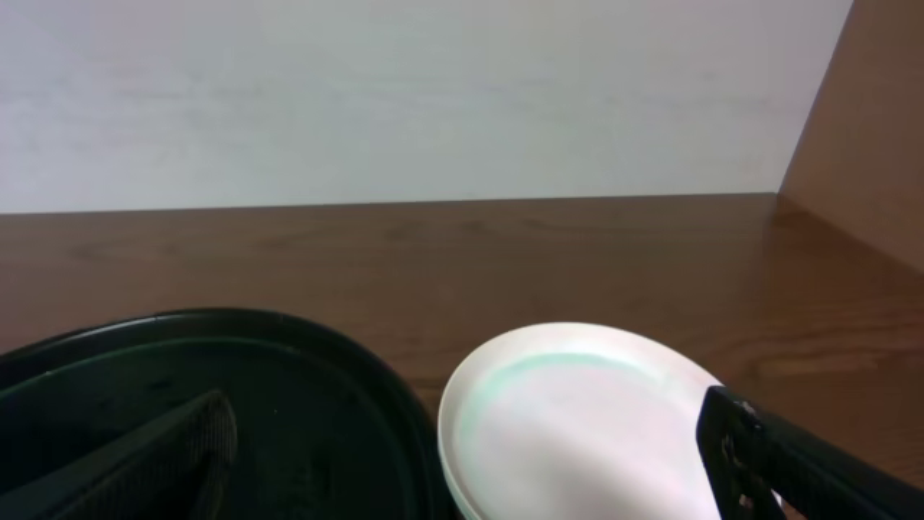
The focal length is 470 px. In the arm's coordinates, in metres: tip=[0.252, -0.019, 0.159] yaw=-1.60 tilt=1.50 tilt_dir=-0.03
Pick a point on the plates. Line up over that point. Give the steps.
Plates: at (579, 419)
Spot straight below the gripper: below the image
Gap right in the image ≈ 0.079 m
Gap up in the image ≈ 0.155 m
Image right, in the arm's axes = (cos(yaw), sin(yaw)) = (cos(-1.60), sin(-1.60)) = (-0.029, -1.000)
Image up, in the arm's axes = (-sin(yaw), cos(yaw)) = (1.000, -0.029)
Move = gap right × image right + gap up × image up = 0.079 × (-0.029, -1.000) + 0.155 × (1.000, -0.029) = (0.153, -0.083) m
Goal = tip + move = (0.252, -0.019) + (0.153, -0.083) = (0.405, -0.102) m
Length of the move = √(0.153² + (-0.083)²) = 0.174 m
Already lined up (within 0.02 m)? 0.174 ≥ 0.02, so no
